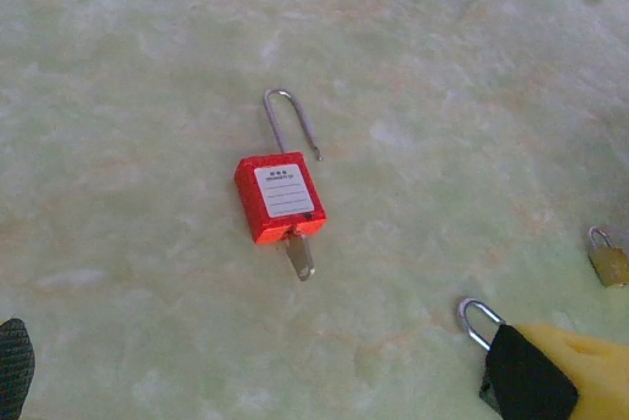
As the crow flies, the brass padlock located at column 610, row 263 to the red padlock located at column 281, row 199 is 238 millimetres.
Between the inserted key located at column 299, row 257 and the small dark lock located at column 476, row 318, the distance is 115 millimetres.
